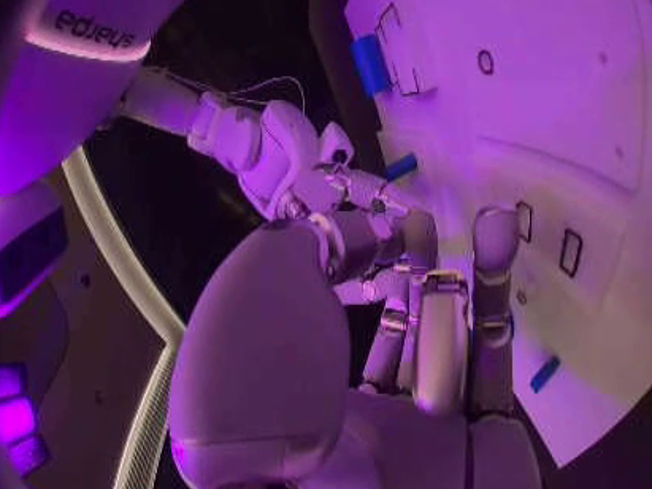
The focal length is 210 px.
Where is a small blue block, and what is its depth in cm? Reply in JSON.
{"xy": [368, 59], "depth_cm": 20.9}
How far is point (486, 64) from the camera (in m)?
0.091
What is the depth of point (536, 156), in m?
0.089
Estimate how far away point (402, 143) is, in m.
0.272
